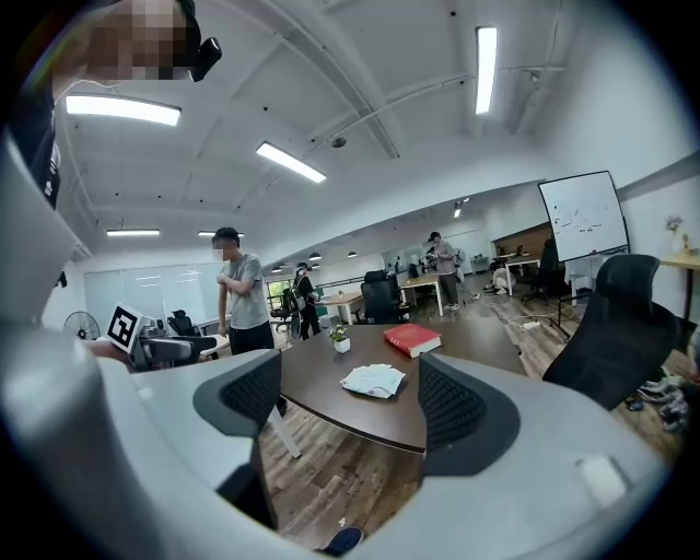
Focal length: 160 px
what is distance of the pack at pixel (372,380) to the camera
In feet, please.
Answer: 1.6 ft.
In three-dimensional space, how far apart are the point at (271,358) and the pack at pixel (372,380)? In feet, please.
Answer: 1.8 ft.
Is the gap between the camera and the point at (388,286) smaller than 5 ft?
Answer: No.
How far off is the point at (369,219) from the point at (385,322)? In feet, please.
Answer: 7.5 ft.
